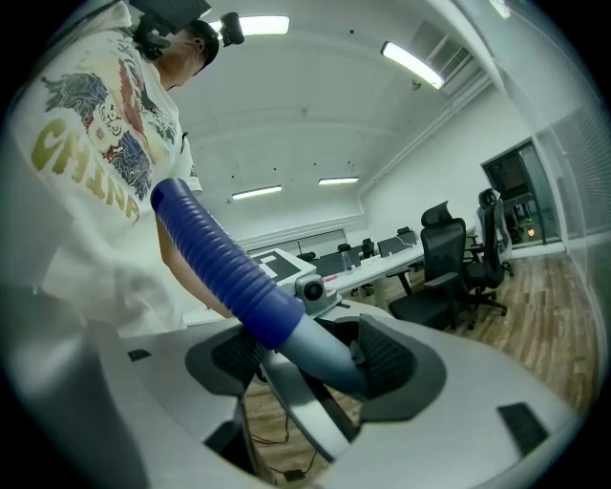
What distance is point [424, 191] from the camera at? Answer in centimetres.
290.5 cm.
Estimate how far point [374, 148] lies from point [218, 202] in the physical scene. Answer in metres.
5.034 m.
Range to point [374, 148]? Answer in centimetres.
344.1 cm.
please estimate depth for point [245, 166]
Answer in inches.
122.9 in.
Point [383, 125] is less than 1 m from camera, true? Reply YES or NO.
NO.
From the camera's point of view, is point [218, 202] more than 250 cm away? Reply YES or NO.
YES.
